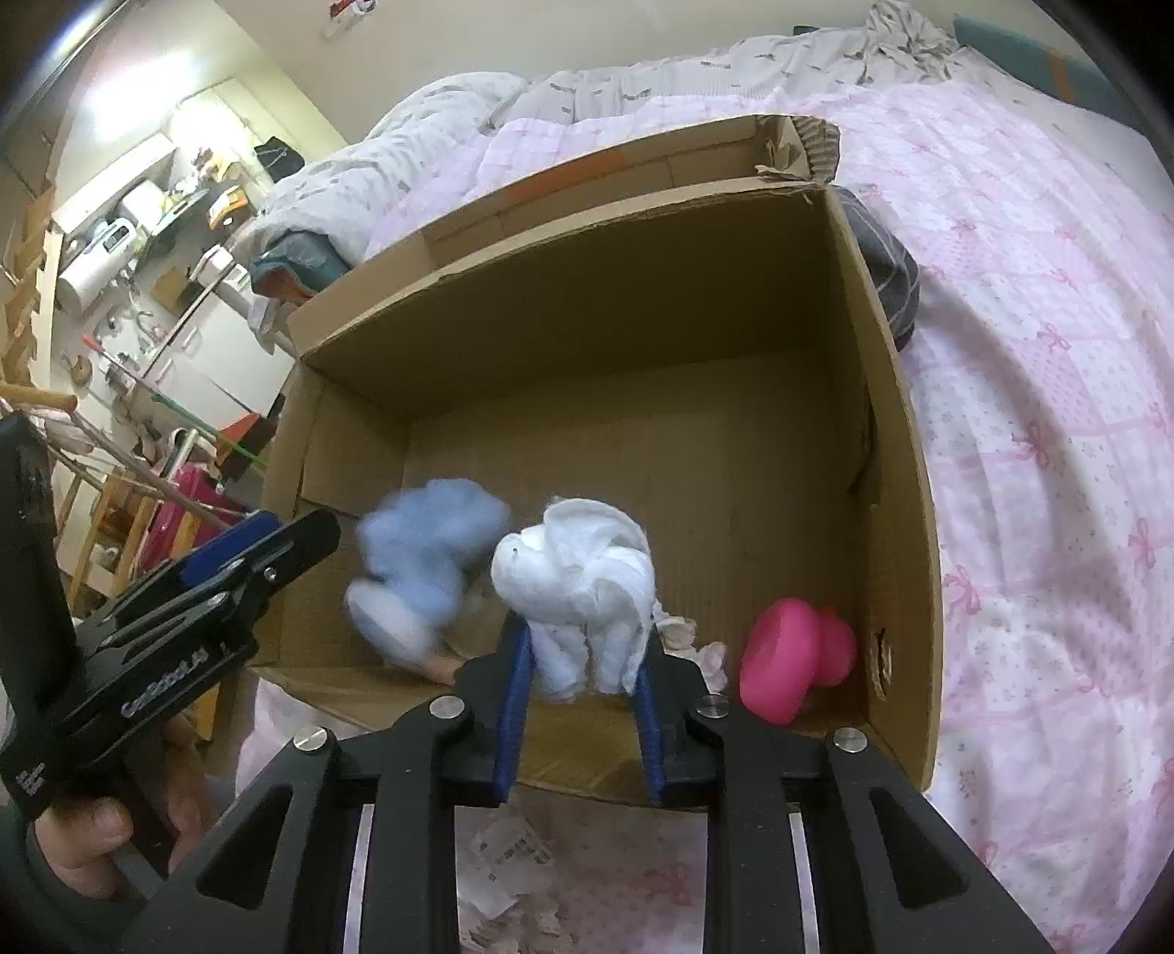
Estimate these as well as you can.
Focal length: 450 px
Find the distance between the white soft cloth at (x=580, y=577) and the cardboard box at (x=687, y=356). I need it in metres.
0.16 m.
gripper aperture needed for the white soft cloth at (x=580, y=577), in metres?
0.03 m.
What's the distance to the cardboard box at (x=687, y=356) from the camera position, in metres?
0.22 m.
